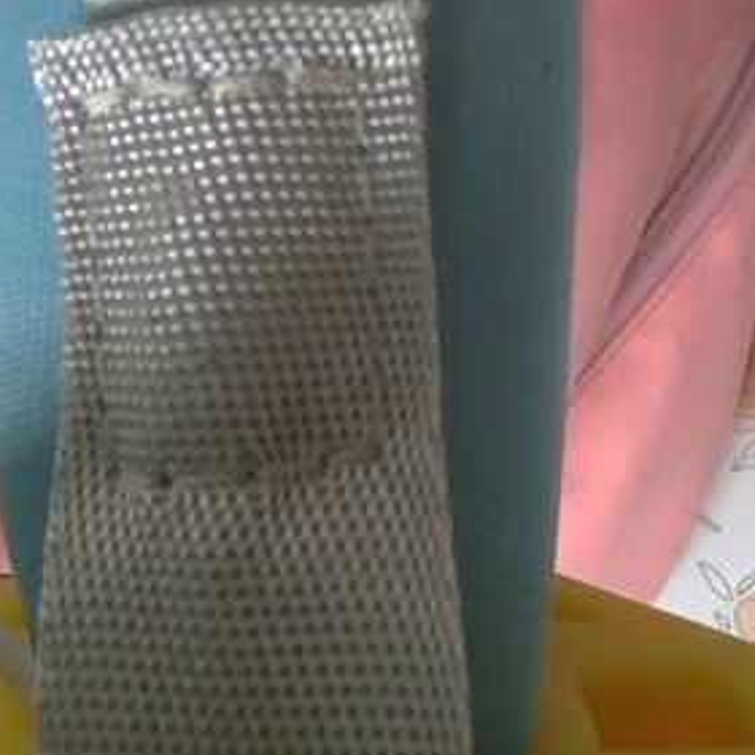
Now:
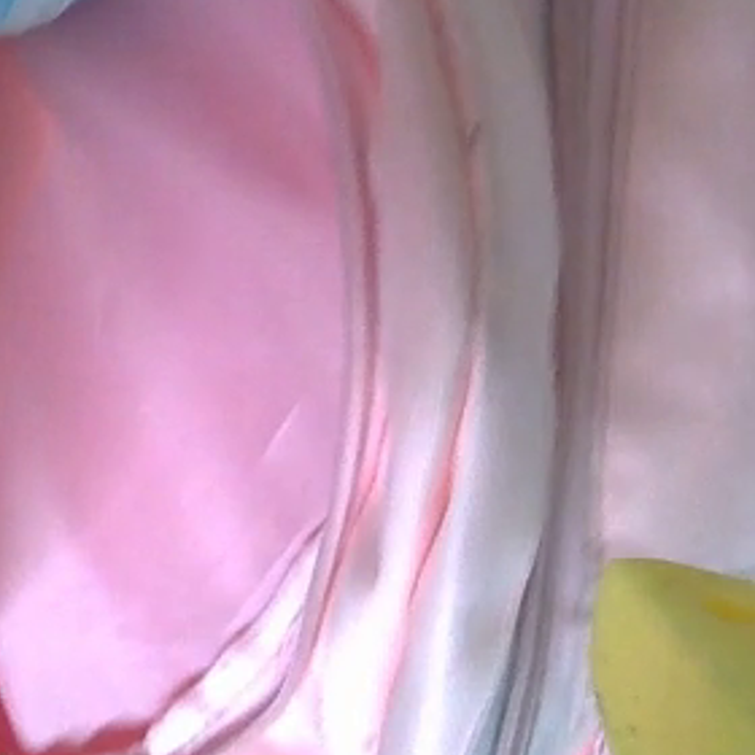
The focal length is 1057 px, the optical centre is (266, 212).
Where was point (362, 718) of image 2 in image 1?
hidden
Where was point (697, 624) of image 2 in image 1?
on the gripper
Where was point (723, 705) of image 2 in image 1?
on the gripper
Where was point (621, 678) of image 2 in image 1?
on the gripper
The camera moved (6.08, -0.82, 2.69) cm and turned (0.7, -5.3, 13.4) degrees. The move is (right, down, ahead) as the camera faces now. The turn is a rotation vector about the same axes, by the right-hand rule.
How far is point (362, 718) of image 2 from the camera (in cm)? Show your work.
Match in image 1: hidden, so can't triangulate
Depth by eye ≈ 15.9 cm
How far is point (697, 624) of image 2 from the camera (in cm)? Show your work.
Match in image 1: it moves with the camera, so can't triangulate
Depth by eye ≈ 7.7 cm
